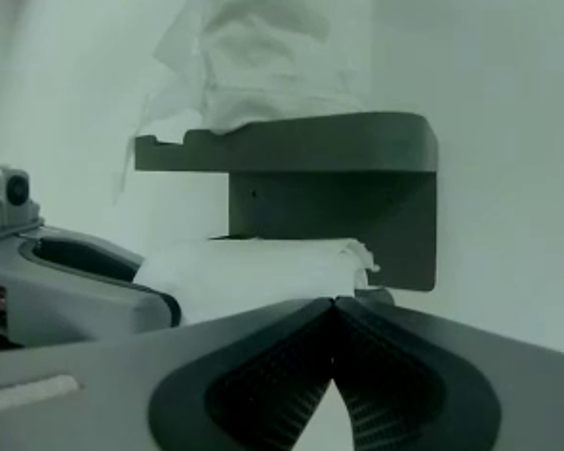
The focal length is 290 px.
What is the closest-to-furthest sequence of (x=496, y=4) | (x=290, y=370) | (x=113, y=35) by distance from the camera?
(x=290, y=370) < (x=496, y=4) < (x=113, y=35)

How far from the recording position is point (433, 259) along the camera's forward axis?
16.7cm

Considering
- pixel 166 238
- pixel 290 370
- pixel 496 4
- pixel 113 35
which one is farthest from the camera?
pixel 113 35

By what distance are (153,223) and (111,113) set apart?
0.181 metres

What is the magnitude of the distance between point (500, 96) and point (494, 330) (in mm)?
148

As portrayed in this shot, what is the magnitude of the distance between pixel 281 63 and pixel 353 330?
10.7 centimetres

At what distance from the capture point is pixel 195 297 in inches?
5.86

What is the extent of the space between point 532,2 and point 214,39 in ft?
0.646

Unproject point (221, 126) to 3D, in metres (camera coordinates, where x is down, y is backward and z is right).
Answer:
(-0.041, -0.118, -0.027)

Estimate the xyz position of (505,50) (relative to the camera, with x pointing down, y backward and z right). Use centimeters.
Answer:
(-10.1, -11.9, 13.5)

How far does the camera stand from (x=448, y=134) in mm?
150

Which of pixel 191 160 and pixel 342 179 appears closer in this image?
pixel 191 160

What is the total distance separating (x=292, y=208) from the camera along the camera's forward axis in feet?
0.711

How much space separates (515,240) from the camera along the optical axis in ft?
0.456

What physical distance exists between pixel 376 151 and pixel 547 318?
6.35 inches

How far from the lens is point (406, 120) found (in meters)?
0.086

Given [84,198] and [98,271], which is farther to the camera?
[84,198]

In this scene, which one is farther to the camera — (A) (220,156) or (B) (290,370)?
(A) (220,156)

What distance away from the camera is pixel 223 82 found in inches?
4.45

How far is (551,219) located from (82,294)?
0.240 meters

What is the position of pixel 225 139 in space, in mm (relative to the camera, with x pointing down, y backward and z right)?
(-36, -122, -25)

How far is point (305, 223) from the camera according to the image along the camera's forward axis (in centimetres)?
21.2

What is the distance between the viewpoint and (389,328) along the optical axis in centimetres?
8.6
